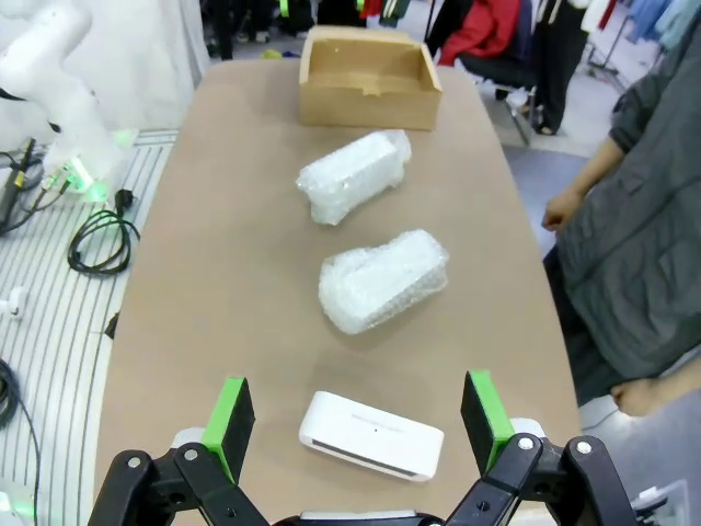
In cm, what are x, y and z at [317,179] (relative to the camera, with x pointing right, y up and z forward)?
(-4.4, 11.8, 49.9)

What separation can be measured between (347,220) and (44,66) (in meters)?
0.605

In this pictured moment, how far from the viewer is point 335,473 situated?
15.39 inches

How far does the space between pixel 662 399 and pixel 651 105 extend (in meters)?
0.510

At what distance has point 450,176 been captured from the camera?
0.635 meters

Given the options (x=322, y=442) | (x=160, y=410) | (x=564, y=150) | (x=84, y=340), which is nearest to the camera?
(x=322, y=442)

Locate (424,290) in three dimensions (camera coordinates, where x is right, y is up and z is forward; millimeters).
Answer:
(89, -23, 486)

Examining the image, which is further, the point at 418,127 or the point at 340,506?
the point at 418,127

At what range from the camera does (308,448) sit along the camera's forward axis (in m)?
0.403

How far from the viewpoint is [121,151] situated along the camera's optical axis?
78.6 centimetres

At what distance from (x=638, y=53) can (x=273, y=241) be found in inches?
214.81

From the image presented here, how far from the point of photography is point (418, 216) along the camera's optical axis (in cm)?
58.5

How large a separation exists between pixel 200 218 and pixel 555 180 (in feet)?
6.701

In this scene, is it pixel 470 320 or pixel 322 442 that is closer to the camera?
pixel 322 442

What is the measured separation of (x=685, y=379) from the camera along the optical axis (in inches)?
19.24

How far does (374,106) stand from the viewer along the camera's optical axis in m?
0.646

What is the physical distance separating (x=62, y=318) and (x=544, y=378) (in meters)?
0.791

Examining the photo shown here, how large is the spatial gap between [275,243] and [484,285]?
0.292 meters

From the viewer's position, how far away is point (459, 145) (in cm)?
68.2

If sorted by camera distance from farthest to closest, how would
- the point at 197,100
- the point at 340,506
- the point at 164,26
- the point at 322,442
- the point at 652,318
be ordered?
the point at 164,26 → the point at 197,100 → the point at 652,318 → the point at 340,506 → the point at 322,442

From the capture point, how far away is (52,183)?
67.8cm

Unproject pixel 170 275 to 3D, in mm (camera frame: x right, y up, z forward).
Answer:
(-246, -5, 504)

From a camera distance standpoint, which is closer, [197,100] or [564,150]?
[197,100]
